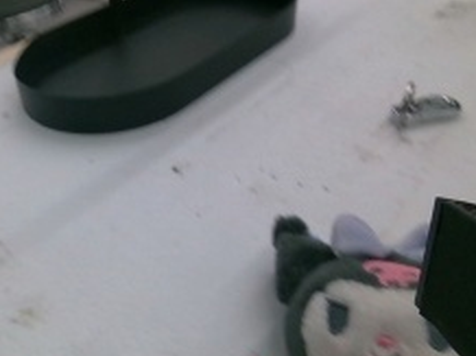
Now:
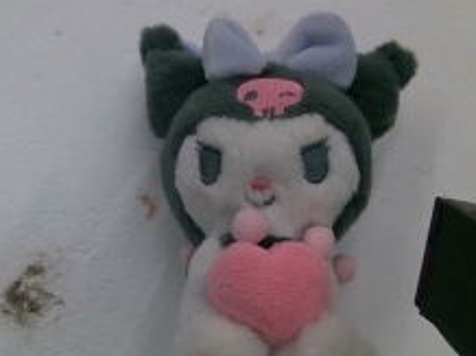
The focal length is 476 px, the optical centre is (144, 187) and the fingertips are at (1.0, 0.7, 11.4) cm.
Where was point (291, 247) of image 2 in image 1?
out of view
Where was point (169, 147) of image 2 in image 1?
[295, 305]
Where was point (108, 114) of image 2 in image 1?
[232, 283]
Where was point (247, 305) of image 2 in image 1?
out of view
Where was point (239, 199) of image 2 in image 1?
[365, 351]
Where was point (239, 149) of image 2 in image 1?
[366, 307]
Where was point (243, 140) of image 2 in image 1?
[371, 300]
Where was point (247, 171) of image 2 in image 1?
[374, 326]
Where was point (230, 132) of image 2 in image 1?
[358, 292]
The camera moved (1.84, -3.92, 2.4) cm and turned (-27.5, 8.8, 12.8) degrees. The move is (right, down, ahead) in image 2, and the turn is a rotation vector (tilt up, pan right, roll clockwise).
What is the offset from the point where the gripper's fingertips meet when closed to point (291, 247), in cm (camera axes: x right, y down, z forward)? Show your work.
Same point in image 1: out of view, so can't triangulate
Depth by eye ≈ 11.9 cm
Right of the camera = (x - centre x) * depth / focal length = (291 - 144) * 11.9 / 476 = 3.7 cm
Down from the camera = (y - centre y) * depth / focal length = (247 - 187) * 11.9 / 476 = 1.5 cm
From the fingertips = (right, down, depth) - fingertips = (3.7, 1.5, 11.9) - (1.0, 0.7, 11.4) = (2.7, 0.8, 0.5) cm
Between the fingers? maybe
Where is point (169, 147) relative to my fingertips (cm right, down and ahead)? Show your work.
Same point in image 1: (295, 305)
Lens distortion: small
With the camera's turn undone = (295, 305) rotated by (27.5, -8.8, -12.8) degrees = (214, 46)
Parallax in y = 46 - 147 = -101 px
Pixels from centre = 46 - 187 = -141 px
Depth = (focal length * move down - pixels from centre * move ahead) / parallax = (476 * (-3.92) - (-141) * 2.4) / (-101) = (-1865.92 - (-338.4)) / (-101) = -1527.52 / (-101) = 15.1 cm
Right of the camera = (x - centre x) * depth / focal length = (169 - 144) * 15.1 / 476 = 0.8 cm
Down from the camera = (y - centre y) * depth / focal length = (147 - 187) * 15.1 / 476 = -1.3 cm
From the fingertips = (right, down, depth) - fingertips = (0.8, -1.3, 15.1) - (1.0, 0.7, 11.4) = (-0.2, -2.0, 3.7) cm
Between the fingers? no
